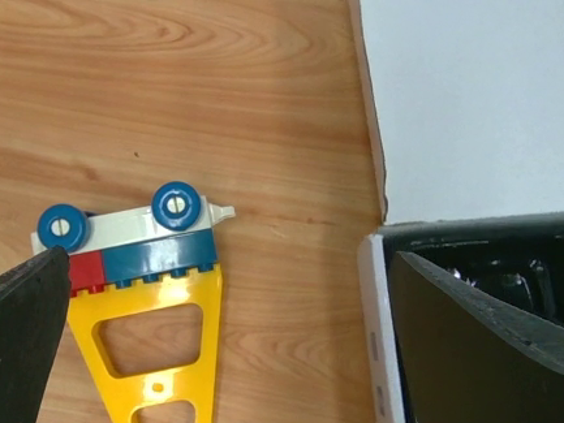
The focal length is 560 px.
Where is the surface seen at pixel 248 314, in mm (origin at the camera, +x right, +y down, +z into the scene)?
(-22, 64, 350)

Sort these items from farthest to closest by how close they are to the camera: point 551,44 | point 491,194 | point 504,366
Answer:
point 551,44 > point 491,194 > point 504,366

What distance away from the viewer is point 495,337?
0.313 ft

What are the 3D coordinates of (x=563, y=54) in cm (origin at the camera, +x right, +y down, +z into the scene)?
(16.3, -9.2, 33.8)

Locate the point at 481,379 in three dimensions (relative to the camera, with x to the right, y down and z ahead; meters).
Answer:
(0.034, 0.029, 0.101)

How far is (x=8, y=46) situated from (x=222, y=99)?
161 mm

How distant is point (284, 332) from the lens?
349mm

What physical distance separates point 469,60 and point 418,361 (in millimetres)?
250

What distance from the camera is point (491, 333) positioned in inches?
3.80

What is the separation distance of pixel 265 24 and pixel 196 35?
0.163 ft

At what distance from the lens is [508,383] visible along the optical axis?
0.091 meters

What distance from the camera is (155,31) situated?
0.393 meters

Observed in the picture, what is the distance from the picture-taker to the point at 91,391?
0.335m

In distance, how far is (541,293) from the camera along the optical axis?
0.317 metres

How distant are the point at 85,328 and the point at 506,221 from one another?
0.242 meters

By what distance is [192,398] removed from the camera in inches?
12.54

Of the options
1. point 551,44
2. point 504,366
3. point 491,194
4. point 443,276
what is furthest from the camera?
point 551,44

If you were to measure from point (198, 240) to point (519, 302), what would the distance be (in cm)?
17.7

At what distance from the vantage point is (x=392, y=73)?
331 millimetres

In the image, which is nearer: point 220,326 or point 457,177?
point 457,177

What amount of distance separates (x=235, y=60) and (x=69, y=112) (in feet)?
0.395

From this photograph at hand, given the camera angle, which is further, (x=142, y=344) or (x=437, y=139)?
(x=142, y=344)

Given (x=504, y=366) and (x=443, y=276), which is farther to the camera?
(x=443, y=276)
